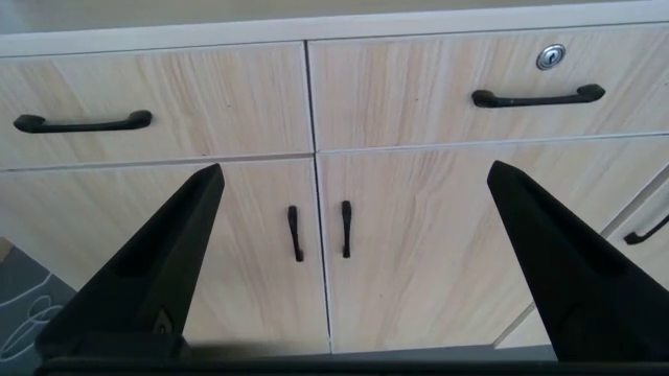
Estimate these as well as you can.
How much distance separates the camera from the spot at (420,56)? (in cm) 32.1 cm
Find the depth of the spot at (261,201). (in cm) 47.6 cm
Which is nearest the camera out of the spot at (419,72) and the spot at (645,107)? The spot at (419,72)
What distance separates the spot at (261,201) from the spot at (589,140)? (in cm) 43.8 cm
